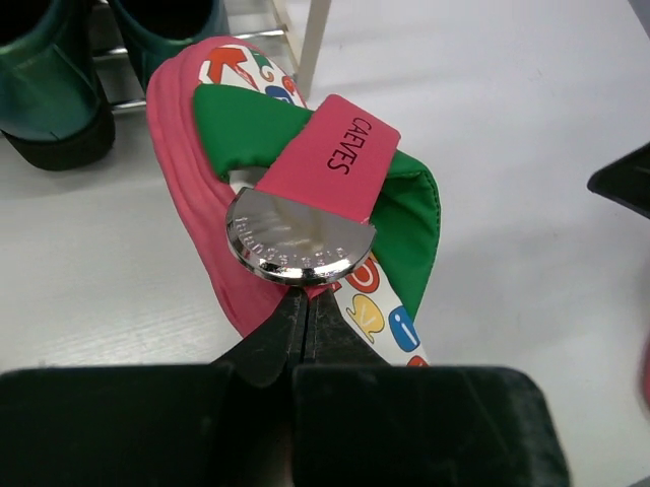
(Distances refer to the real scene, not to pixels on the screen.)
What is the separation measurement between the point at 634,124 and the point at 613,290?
0.233 meters

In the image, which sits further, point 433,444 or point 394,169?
point 394,169

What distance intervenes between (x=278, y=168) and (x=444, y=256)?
27.6cm

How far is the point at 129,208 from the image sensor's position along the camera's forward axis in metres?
0.344

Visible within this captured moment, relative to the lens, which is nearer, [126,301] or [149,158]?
[126,301]

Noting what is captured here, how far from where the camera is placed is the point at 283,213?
0.138 m

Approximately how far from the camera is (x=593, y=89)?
502 mm

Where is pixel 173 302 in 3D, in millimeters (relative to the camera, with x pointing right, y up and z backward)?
(-128, -45, -329)

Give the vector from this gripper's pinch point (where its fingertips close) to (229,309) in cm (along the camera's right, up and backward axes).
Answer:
(-3.2, -0.7, -0.2)

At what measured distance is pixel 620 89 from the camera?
0.512 meters

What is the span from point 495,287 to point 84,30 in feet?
1.328

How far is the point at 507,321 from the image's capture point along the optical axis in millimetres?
383

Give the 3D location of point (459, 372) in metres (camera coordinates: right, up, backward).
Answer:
(0.011, -0.010, -0.033)

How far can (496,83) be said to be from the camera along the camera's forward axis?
47.2 cm

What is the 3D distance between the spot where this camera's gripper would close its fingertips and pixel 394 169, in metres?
0.074

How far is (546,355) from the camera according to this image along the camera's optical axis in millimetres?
380

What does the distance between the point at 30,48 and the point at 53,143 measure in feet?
0.225

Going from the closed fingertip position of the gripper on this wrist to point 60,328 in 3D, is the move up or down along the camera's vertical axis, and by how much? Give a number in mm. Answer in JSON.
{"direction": "down", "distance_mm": 45}

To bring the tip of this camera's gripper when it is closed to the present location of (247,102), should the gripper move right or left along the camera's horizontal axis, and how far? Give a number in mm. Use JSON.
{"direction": "left", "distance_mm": 30}

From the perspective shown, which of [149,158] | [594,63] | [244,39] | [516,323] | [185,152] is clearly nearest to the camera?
[185,152]

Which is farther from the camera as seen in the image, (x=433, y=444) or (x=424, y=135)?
(x=424, y=135)

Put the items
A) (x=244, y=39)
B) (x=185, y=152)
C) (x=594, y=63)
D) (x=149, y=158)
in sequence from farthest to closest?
1. (x=594, y=63)
2. (x=244, y=39)
3. (x=149, y=158)
4. (x=185, y=152)

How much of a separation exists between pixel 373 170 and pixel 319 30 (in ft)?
0.723

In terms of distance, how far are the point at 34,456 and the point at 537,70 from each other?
593mm

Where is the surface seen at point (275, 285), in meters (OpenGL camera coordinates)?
(-0.019, -0.013, -0.142)

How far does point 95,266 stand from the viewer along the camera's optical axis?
1.066 ft

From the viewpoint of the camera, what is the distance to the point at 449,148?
0.430 meters
